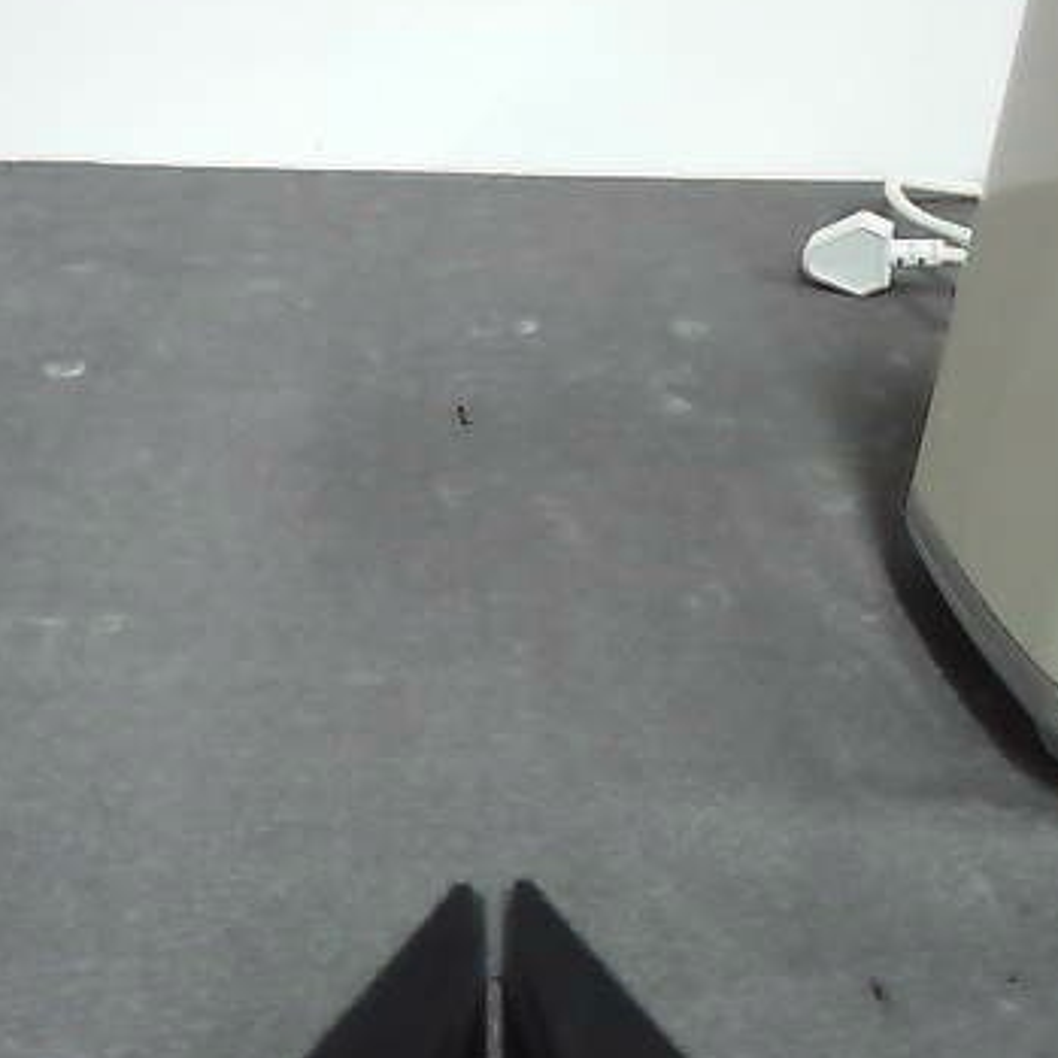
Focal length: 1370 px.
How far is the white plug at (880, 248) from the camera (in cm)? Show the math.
True size ≈ 3.2 cm
Edges: (866, 210), (892, 281)
Size in pixels = √((892 − 866)² + (281 − 210)²) = 76 px
Depth = focal length × true size ÷ size in pixels = 1370 × 3.2 ÷ 76 = 57.7 cm
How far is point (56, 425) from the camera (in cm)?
45.8
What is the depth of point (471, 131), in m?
0.709
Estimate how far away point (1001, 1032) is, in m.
0.265
